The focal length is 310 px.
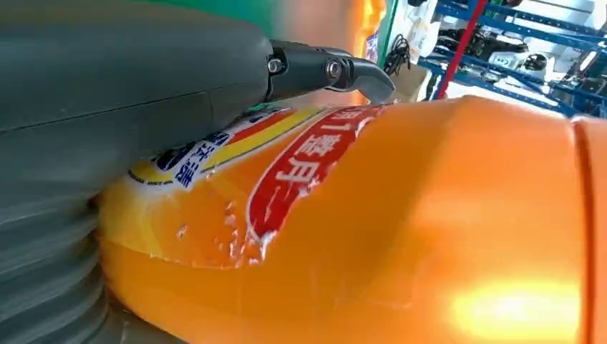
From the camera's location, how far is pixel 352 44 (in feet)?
1.547

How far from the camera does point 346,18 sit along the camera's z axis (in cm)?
43.0
